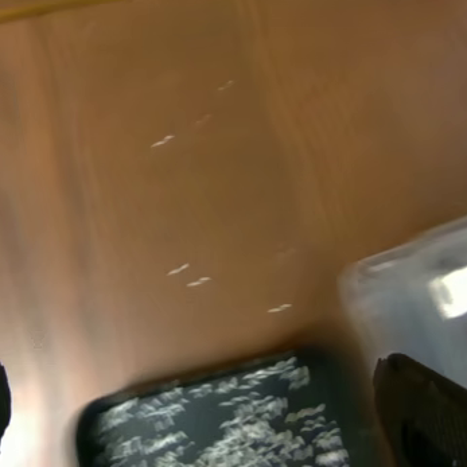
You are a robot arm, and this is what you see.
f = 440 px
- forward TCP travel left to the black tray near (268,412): 157 mm
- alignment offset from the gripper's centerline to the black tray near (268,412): 59 mm to the right, 193 mm down
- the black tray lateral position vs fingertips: 59 mm to the right
